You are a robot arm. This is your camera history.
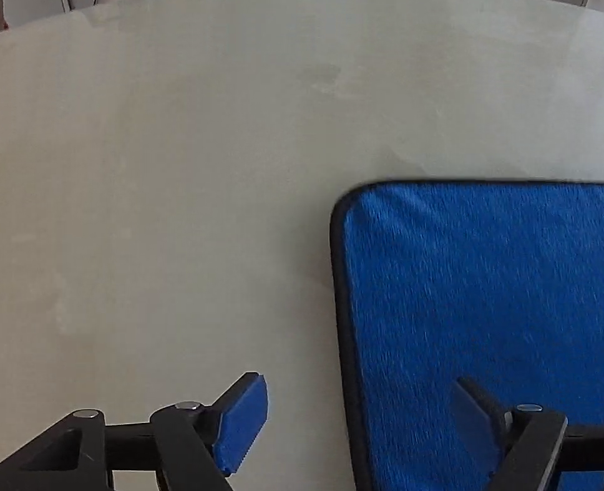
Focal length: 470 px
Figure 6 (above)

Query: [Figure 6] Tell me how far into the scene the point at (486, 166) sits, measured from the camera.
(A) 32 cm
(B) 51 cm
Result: A
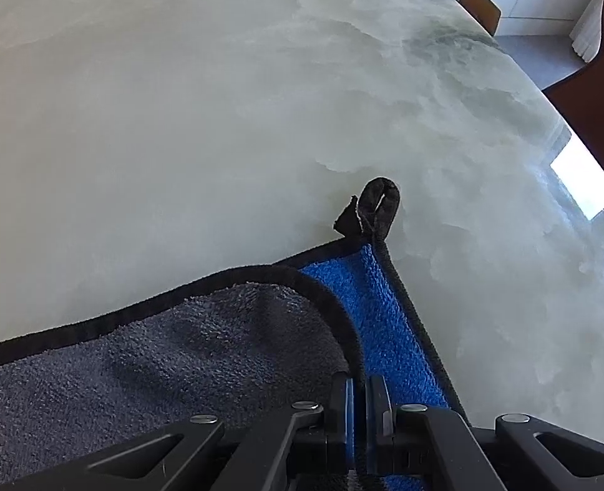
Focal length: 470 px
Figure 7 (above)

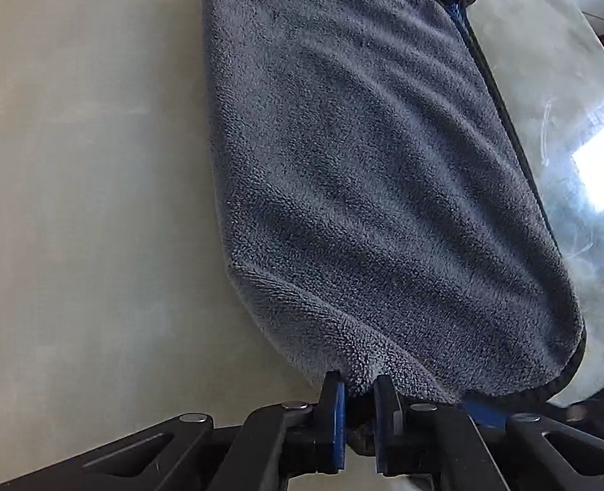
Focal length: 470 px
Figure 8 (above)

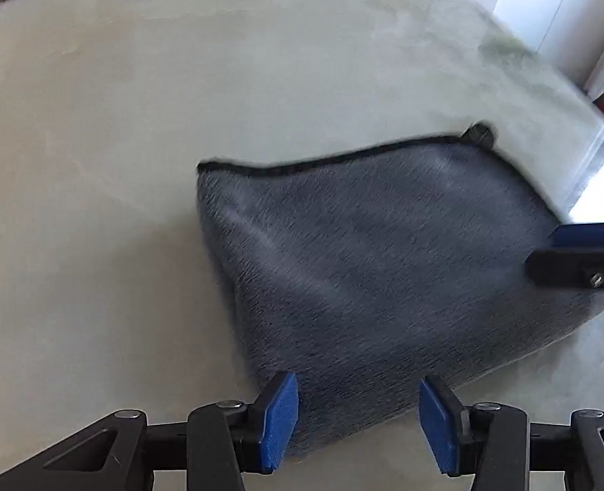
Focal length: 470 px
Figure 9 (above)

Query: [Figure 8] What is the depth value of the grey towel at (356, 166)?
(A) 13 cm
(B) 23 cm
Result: B
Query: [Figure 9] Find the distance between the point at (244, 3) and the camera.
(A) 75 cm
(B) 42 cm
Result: B
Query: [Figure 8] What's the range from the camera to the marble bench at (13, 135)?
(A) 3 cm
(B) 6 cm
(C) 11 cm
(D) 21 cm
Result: D
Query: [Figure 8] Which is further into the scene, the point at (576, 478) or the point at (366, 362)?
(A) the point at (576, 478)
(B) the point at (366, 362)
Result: B
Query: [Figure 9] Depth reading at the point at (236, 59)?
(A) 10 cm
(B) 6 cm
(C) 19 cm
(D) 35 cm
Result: D
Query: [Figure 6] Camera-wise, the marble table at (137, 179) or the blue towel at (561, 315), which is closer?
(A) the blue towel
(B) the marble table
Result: A
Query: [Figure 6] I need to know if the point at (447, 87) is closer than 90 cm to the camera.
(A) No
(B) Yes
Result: B
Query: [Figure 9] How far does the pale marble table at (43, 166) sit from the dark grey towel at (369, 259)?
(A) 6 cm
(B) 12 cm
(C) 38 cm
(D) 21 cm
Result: D
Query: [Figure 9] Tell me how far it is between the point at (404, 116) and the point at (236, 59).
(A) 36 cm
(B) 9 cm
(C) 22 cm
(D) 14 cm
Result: D
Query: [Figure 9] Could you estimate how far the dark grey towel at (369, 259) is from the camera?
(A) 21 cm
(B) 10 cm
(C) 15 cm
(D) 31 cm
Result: A
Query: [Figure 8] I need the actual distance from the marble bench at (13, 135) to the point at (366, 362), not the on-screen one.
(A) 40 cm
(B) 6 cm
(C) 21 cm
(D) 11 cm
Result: C
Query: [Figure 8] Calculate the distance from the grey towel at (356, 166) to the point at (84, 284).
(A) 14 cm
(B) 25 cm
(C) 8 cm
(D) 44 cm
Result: A
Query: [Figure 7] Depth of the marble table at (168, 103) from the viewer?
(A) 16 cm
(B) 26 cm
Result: B
